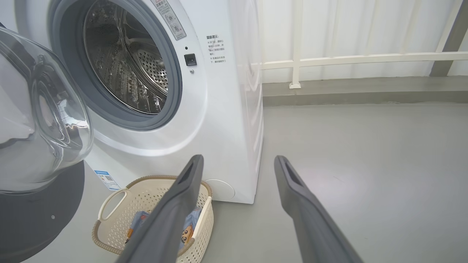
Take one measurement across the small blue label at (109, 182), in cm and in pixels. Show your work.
Actual size ≈ 10.5 cm
Opposite edges: (99, 170), (116, 190)
Apparent size = √((116 - 99)² + (190 - 170)²) = 26 px
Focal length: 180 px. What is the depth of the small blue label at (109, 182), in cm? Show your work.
Distance from the camera = focal length × actual size / apparent size = 180 × 10.5 / 26 = 72.7 cm
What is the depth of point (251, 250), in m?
0.492
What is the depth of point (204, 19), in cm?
29.7
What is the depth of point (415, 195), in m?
0.539
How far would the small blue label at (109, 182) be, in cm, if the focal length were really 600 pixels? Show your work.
Distance from the camera = focal length × actual size / apparent size = 600 × 10.5 / 26 = 242.3 cm
